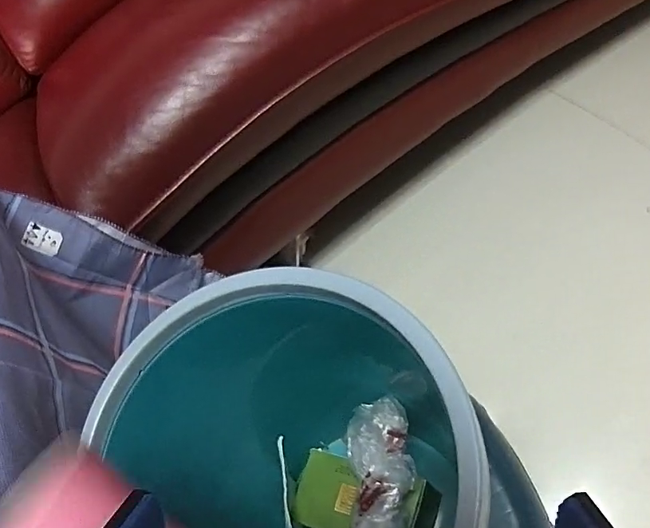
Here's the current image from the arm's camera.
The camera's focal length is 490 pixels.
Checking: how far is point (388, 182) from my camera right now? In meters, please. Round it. About 0.89 m from the camera.
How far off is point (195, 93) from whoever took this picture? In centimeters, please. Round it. It's about 50 cm away.
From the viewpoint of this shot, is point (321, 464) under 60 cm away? Yes.
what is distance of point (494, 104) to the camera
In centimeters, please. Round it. I'd say 92 cm.
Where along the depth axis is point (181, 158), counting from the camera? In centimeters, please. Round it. It's roughly 50 cm from the lens.
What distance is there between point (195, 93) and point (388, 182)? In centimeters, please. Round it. About 46 cm, straight-line.
